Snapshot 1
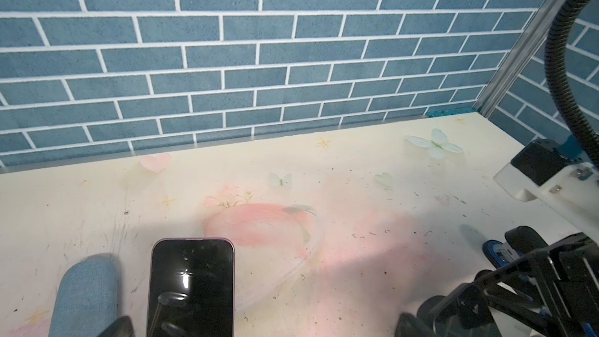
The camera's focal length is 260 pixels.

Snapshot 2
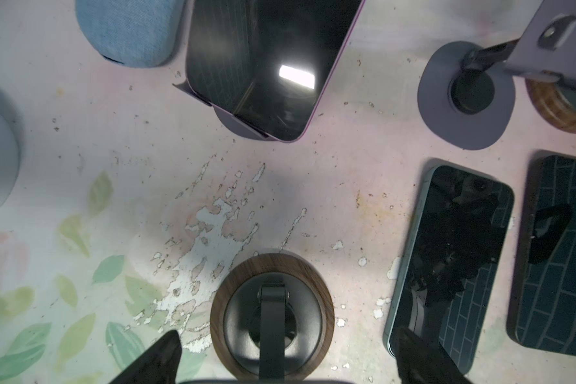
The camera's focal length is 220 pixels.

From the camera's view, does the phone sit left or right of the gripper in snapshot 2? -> Right.
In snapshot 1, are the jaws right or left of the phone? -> Right.
